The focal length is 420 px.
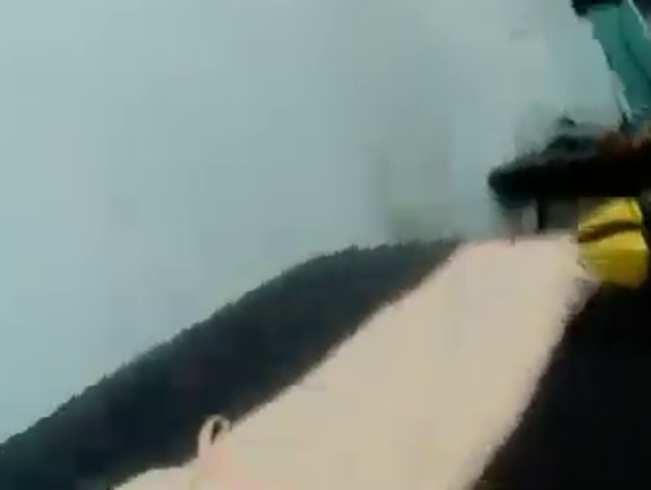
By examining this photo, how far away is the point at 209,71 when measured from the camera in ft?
2.229

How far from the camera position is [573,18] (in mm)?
1693

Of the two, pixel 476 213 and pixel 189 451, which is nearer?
pixel 189 451

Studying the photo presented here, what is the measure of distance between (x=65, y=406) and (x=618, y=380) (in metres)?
0.602

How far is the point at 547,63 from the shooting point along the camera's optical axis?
5.359 ft

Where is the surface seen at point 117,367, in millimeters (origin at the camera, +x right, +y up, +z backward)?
(-308, -166, -537)

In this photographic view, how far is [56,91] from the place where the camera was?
19.75 inches

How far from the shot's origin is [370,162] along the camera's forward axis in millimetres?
929

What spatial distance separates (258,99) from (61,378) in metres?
0.576

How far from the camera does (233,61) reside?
711 mm

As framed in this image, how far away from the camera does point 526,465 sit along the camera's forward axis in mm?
162

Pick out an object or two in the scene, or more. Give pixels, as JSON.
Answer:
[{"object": "long pale pink towel", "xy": [376, 422]}]

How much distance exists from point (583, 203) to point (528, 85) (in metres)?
0.888

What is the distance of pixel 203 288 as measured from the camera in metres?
0.649

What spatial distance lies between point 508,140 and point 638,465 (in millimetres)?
1463

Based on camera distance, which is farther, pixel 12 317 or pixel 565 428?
pixel 12 317

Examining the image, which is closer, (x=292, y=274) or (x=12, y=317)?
(x=12, y=317)

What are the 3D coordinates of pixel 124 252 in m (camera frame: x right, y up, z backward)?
(-0.296, -0.001, -0.567)
